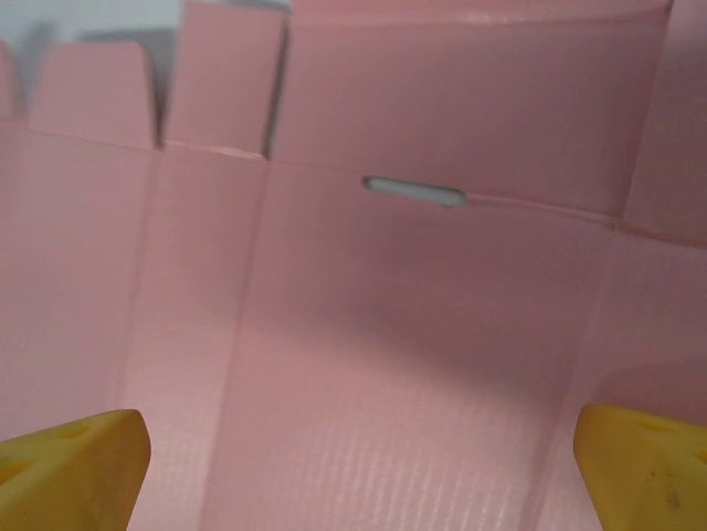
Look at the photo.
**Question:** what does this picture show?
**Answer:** a pink, creased sheet that looks like an unfolded box with flaps and a slot, with yellow gripper fingers at the bottom corners.

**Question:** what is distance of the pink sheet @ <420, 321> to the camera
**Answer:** around 11.3 centimeters

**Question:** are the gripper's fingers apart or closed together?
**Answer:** apart, wide open

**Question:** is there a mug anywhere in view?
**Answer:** no, there's no mug in the picture.

